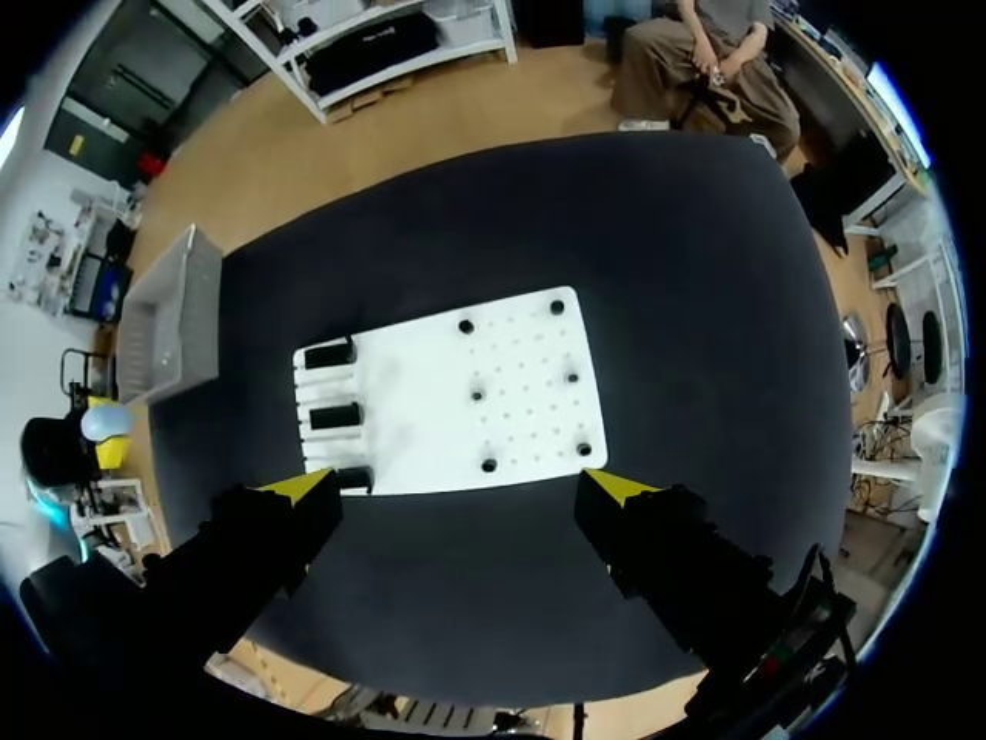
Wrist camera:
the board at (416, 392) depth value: 29 cm.
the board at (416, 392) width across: 16 cm.
